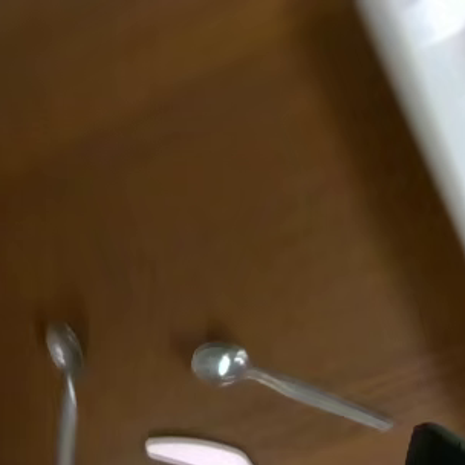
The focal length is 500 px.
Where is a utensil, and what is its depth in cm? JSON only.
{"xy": [201, 456], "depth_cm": 36.2}
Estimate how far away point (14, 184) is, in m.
0.39
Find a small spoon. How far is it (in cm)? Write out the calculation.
Location: (61, 338)
Opposite edges: (62, 325), (73, 464)
Apparent size = √((73 - 62)² + (464 - 325)²) = 139 px
Actual size ≈ 10.9 cm
Distance from the camera = focal length × actual size / apparent size = 500 × 10.9 / 139 = 39.2 cm
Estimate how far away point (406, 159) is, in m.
0.32
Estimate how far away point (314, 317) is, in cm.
34.1
